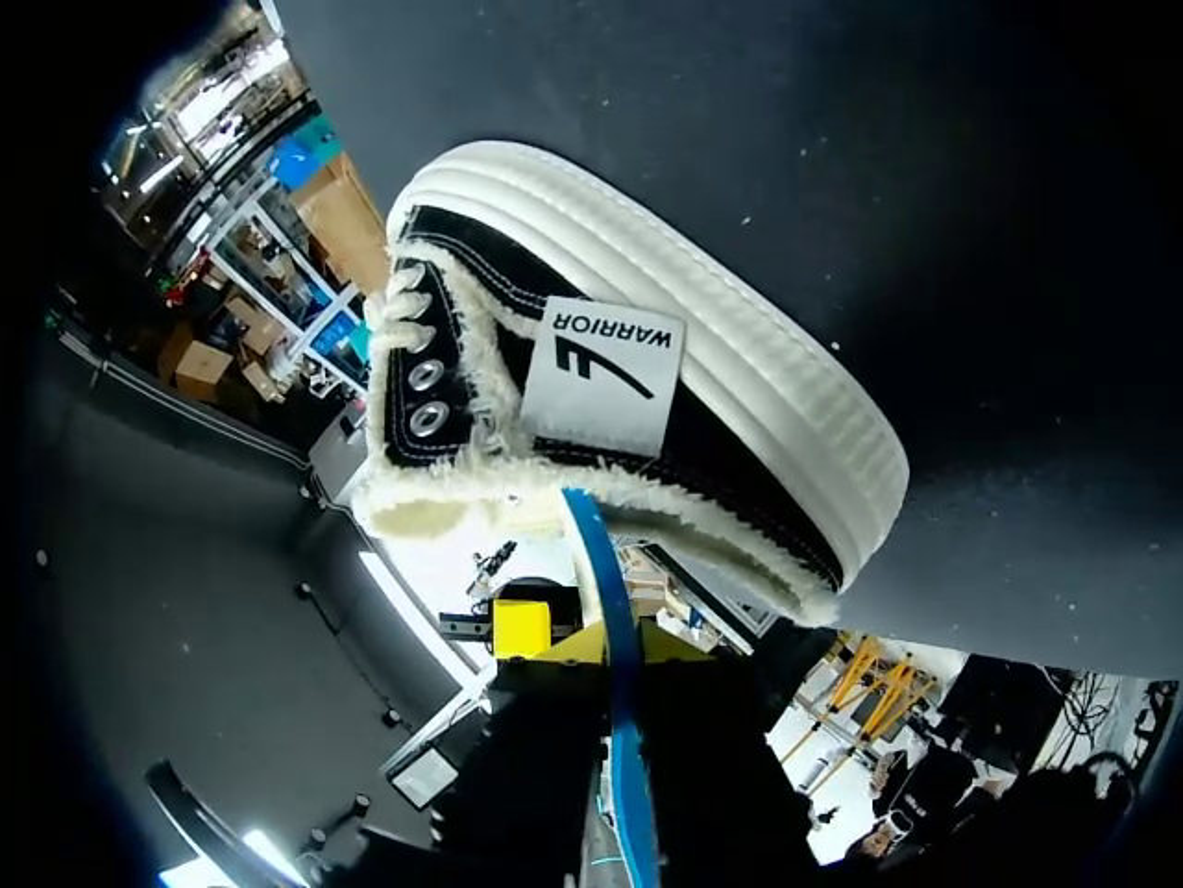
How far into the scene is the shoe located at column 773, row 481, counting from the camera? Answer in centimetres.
~8.7 centimetres
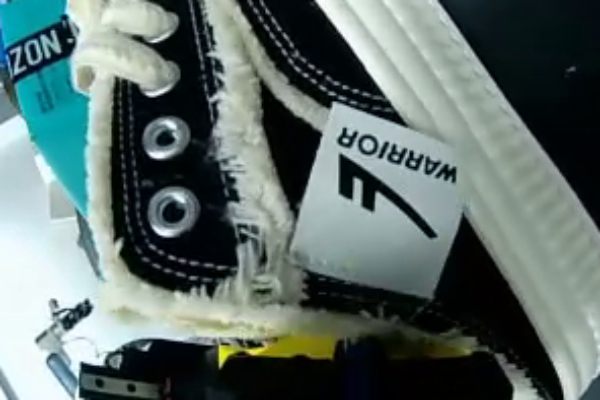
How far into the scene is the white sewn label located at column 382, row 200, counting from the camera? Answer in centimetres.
~9.0 centimetres
